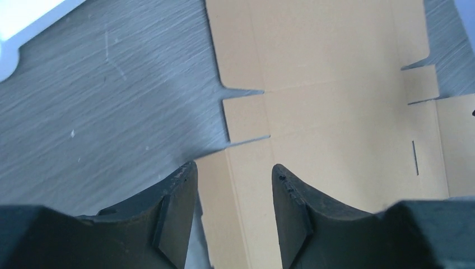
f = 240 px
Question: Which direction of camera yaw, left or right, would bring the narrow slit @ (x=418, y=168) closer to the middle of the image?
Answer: Right

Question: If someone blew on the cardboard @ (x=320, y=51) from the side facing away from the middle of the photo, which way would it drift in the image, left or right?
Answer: Left

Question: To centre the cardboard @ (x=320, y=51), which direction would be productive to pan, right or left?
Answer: Right

